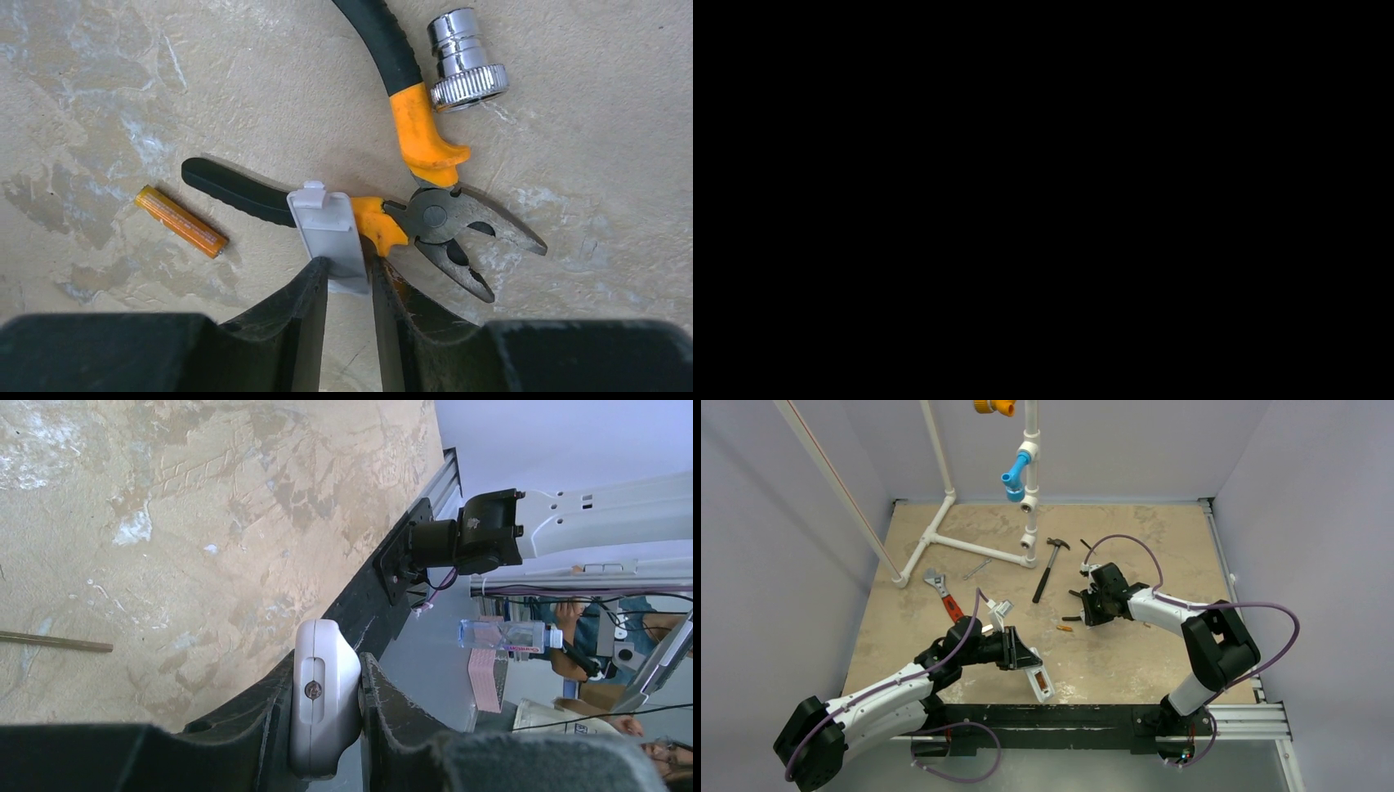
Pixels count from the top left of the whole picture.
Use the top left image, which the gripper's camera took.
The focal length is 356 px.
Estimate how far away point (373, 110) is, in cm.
13.2
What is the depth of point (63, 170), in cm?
16.5
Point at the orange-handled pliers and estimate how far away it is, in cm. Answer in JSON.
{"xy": [442, 215], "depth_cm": 12.8}
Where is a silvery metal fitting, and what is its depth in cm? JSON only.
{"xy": [467, 57], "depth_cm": 10.6}
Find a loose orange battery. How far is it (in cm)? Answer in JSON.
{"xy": [182, 221], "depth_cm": 15.3}
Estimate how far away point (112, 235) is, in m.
0.173
